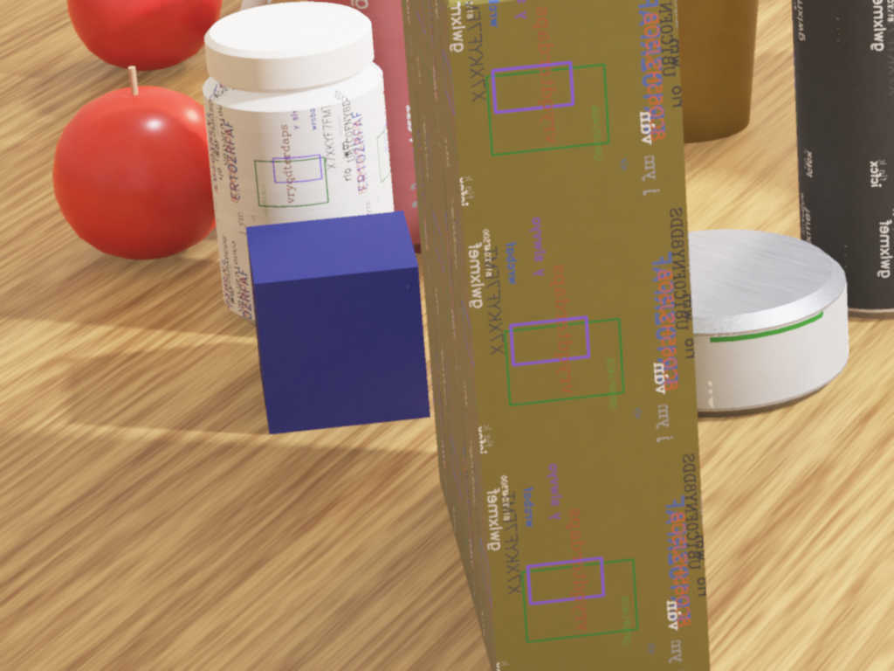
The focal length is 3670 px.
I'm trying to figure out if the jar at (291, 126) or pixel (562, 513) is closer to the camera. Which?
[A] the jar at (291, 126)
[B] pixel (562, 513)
B
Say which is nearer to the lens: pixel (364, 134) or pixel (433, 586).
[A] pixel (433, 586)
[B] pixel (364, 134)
A
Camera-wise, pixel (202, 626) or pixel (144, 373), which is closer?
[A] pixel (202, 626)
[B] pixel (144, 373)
A
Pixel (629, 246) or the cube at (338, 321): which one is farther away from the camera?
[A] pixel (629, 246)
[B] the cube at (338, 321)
B
